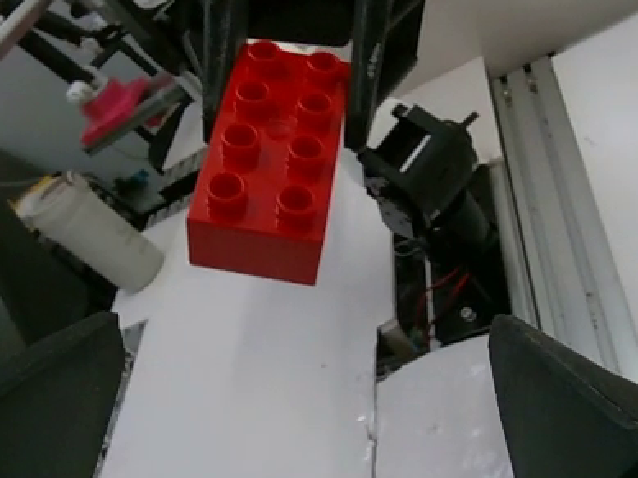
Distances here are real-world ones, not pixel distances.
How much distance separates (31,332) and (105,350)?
1821 mm

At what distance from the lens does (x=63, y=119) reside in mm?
2774

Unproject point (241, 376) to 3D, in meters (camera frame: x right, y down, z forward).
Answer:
(-0.081, 0.145, 0.680)

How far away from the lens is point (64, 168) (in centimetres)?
293.5

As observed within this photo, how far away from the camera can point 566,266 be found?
1.730 feet

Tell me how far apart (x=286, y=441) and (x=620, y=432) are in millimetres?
534

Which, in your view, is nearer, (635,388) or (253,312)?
(635,388)

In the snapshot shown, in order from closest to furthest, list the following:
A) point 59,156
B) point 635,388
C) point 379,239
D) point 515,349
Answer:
point 635,388 < point 515,349 < point 379,239 < point 59,156

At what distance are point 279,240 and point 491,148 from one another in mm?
562

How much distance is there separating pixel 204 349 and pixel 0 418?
0.67 metres

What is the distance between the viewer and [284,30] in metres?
0.24

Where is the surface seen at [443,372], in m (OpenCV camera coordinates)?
(0.102, 0.108, 0.522)

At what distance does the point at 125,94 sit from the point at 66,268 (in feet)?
2.13

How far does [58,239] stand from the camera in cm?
85.3

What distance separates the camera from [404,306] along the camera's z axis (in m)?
0.60

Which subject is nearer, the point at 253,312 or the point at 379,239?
the point at 379,239

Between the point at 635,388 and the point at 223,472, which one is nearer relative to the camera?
the point at 635,388

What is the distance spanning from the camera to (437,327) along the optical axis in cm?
55.8

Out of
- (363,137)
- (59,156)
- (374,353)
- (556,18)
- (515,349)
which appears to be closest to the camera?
(515,349)

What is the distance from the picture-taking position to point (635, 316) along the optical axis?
45.8 cm

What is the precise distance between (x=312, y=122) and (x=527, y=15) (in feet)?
2.16

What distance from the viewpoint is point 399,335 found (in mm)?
584

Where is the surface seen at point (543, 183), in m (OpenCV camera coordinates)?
(0.212, -0.053, 0.603)
